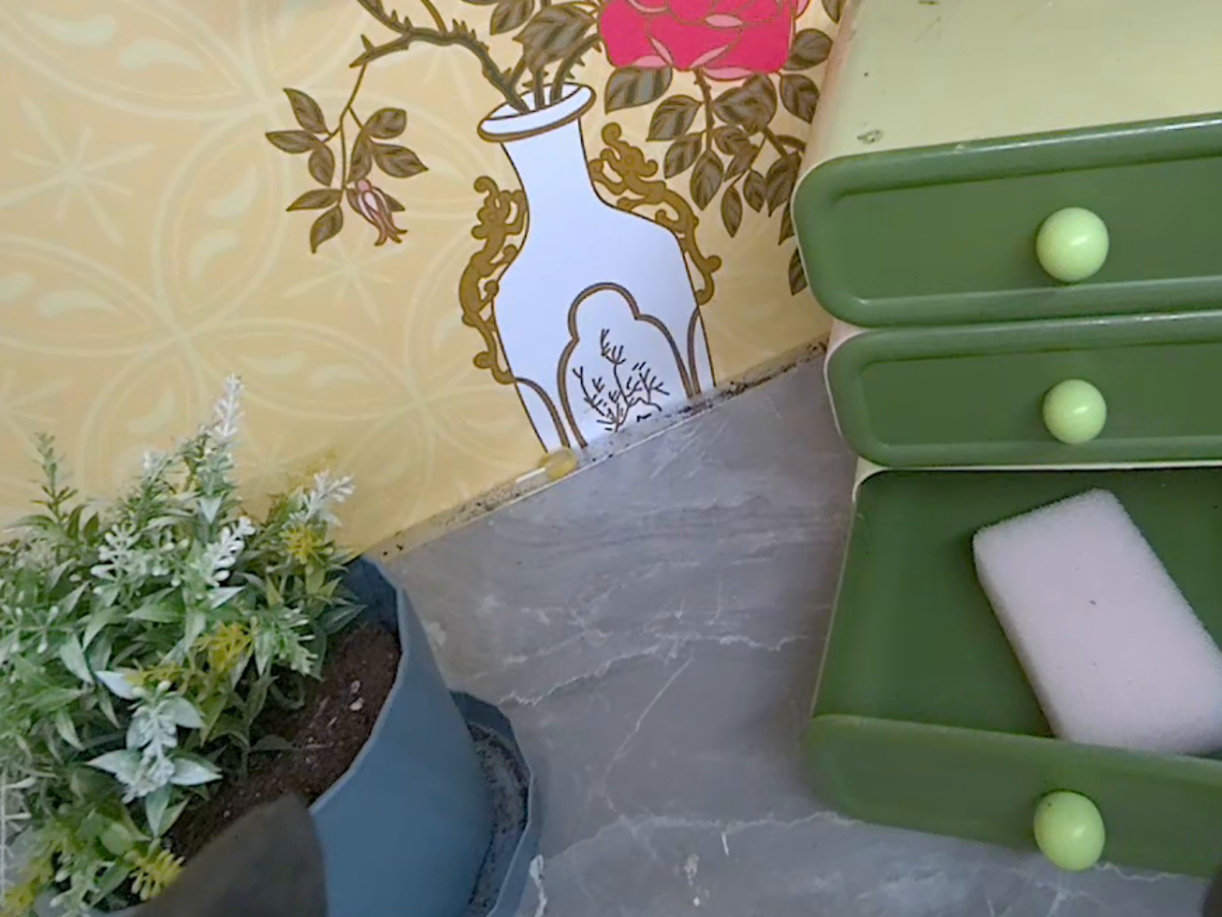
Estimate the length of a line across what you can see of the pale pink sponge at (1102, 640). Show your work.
True size ≈ 6.4 cm
Opposite edges: (1027, 677), (1186, 600)
Apparent size = √((1186 − 1027)² + (677 − 600)²) = 177 px
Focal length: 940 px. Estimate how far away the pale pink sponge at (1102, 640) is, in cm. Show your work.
Distance = focal length × true size / apparent size = 940 × 6.4 / 177 = 34.0 cm
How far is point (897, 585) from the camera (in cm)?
40.7
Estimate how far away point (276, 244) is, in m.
0.500
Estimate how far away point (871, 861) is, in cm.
37.4
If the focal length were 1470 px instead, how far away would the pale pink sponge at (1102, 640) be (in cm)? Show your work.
Distance = focal length × true size / apparent size = 1470 × 6.4 / 177 = 53.2 cm
